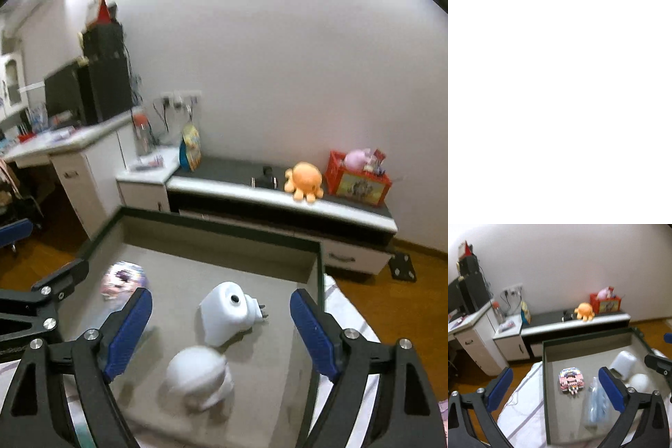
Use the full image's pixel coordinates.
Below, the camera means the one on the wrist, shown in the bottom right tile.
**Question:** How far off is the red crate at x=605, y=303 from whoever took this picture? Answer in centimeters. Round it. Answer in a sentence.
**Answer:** From the viewpoint of this photo, the red crate at x=605, y=303 is 101 cm away.

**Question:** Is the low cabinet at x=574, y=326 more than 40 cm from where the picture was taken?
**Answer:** yes

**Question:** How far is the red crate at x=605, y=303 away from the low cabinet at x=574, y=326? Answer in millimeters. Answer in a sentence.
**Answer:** A string stretched from the red crate at x=605, y=303 to the low cabinet at x=574, y=326 would measure 442 mm.

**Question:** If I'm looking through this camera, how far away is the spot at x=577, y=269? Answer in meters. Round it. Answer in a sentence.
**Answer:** From the lens, the spot at x=577, y=269 is about 0.95 m away.

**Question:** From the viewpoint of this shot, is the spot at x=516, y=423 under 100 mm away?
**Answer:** no

